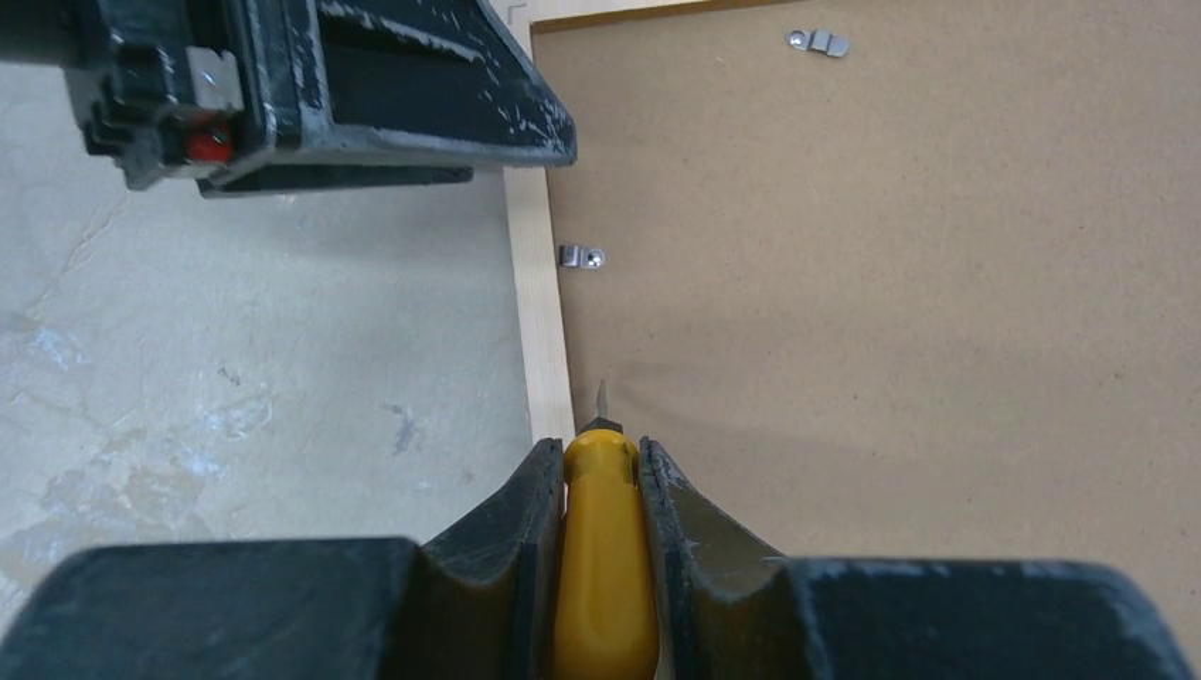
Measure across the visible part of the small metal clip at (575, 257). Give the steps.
True size ≈ 1.7 cm
Edges: (558, 257), (605, 257)
Size in pixels = 605 - 558 = 47 px
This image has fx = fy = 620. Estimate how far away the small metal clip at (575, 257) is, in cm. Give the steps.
Depth = focal length · true size / size in pixels = 620 · 1.7 / 47 = 22.4 cm
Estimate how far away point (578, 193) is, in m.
0.23
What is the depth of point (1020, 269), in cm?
22.4
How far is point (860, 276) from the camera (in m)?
0.22
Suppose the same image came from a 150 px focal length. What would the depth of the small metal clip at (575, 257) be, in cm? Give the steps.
Depth = focal length · true size / size in pixels = 150 · 1.7 / 47 = 5.4 cm
